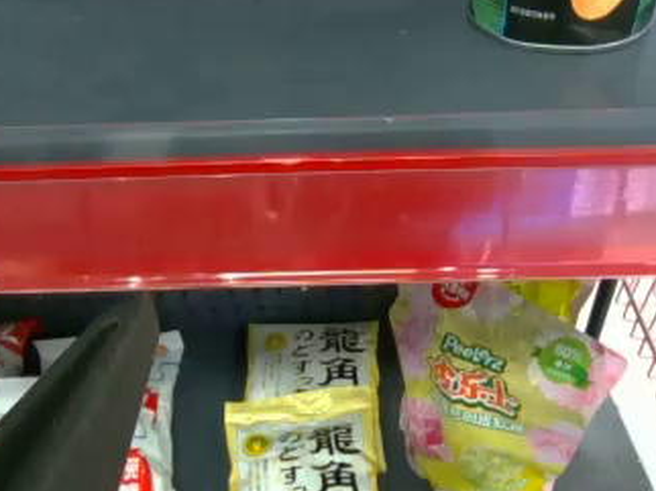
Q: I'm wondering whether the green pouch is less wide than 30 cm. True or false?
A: true
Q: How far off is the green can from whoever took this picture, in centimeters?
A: 22.0
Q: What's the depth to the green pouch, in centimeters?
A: 46.1
